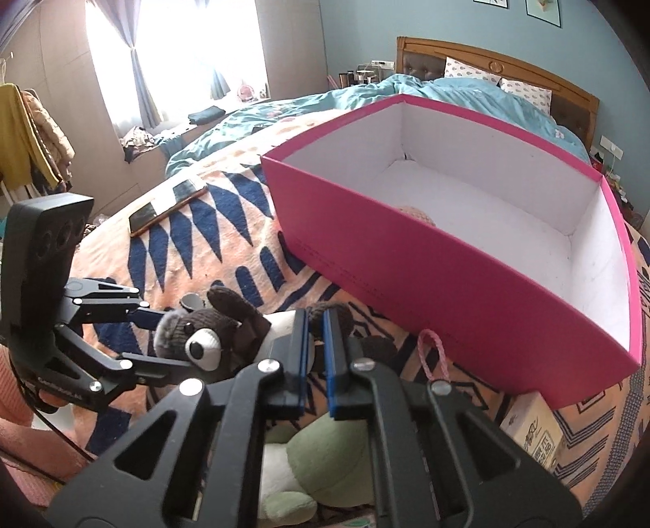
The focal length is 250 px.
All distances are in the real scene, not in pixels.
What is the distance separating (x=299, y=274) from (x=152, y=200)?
1.112 feet

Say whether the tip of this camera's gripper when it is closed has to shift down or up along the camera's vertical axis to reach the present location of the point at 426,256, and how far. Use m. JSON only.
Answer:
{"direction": "up", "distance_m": 0.036}

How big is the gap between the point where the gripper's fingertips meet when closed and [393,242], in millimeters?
59

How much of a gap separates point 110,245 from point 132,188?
5.724ft

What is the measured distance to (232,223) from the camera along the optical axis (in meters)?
0.294

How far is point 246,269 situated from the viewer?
9.46 inches

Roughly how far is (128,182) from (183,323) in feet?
6.614

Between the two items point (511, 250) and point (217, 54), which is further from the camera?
point (217, 54)

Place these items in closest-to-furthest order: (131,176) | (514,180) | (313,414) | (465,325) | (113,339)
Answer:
(465,325) < (313,414) < (113,339) < (514,180) < (131,176)

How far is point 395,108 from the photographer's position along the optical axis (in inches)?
10.73

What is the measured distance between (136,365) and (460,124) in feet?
1.276

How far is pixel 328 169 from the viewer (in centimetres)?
23.9

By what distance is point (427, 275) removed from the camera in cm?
12.5

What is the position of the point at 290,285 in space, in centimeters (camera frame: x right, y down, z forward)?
(-2.2, 2.7, 22.1)

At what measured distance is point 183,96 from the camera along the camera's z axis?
5.609 feet

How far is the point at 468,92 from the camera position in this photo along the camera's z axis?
99.4cm

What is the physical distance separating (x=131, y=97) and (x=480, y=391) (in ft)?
8.301

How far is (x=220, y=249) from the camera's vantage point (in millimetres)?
265

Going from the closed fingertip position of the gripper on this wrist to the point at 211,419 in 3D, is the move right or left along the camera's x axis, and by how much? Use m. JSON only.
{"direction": "left", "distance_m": 0.032}

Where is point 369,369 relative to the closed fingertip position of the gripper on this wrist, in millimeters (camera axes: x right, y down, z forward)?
(16, -1, -58)

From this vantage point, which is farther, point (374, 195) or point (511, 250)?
point (374, 195)

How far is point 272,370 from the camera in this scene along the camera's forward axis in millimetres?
74

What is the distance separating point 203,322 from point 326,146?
0.185 m

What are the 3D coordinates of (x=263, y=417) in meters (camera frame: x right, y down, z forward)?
(-0.015, 0.048, 0.061)

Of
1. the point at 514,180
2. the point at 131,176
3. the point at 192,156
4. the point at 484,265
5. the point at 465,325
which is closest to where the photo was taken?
the point at 484,265

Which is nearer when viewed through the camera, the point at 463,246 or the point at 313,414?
the point at 463,246

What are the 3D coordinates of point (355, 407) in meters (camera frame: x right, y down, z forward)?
(0.011, 0.043, 0.061)
